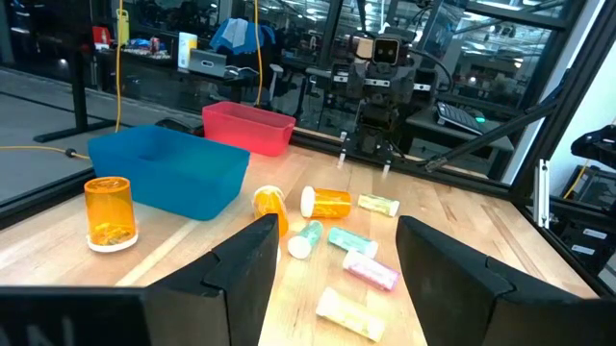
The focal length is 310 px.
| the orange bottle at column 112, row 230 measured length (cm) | 8 |
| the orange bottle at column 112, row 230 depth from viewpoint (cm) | 32 |
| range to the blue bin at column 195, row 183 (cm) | 38 |
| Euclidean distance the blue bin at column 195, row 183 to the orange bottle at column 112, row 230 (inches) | 4 |
